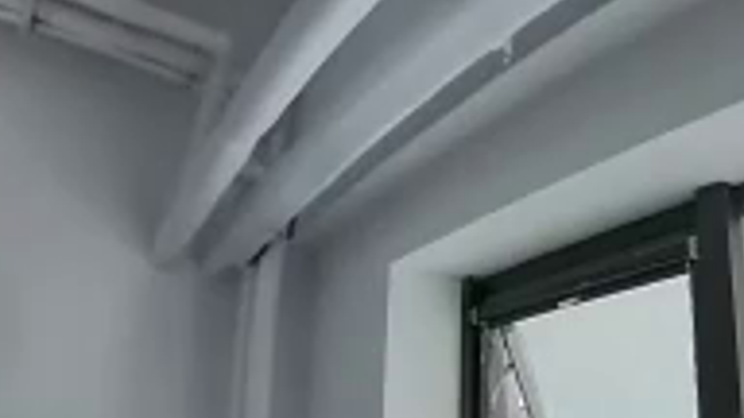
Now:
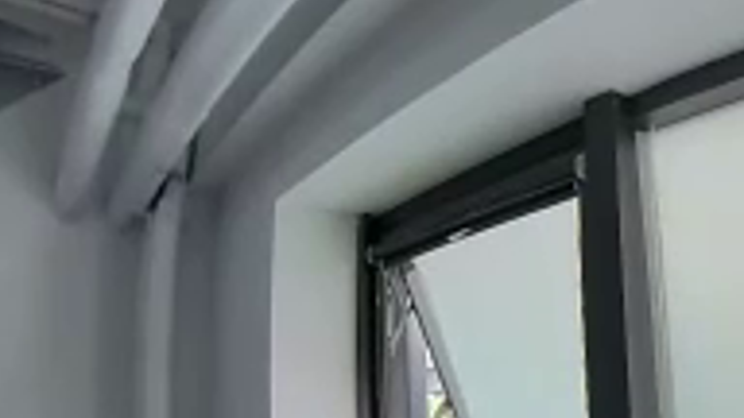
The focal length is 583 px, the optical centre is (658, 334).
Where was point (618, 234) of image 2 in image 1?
[730, 308]
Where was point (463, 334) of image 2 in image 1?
[559, 394]
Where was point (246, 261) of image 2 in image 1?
[353, 319]
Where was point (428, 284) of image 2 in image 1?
[528, 345]
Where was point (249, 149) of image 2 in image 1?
[356, 212]
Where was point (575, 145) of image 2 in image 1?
[686, 226]
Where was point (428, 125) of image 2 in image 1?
[552, 207]
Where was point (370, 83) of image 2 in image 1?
[495, 165]
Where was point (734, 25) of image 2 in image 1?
out of view
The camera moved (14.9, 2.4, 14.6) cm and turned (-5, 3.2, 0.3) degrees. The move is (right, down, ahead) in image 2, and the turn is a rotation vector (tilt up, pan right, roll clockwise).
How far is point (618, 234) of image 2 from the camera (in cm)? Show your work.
Match in image 1: (730, 308)
Lens distortion: small
Without the rotation = (730, 308) rotated by (5, -3.2, -0.3) degrees = (697, 257)
Parallax in x = 697 − 618 = 79 px
Pixels from centre = 697 − 658 = 39 px
Depth = (focal length × move right − pixels from centre × move ahead) ÷ parallax = (583 × 14.9 − 39 × 14.6) ÷ 79 = (8686.7 − 569.4) ÷ 79 = 8117.3 ÷ 79 = 102.8 cm
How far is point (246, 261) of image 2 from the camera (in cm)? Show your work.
Match in image 1: (353, 319)
Lens distortion: too large to triangulate
Estimated depth ≈ 146.4 cm
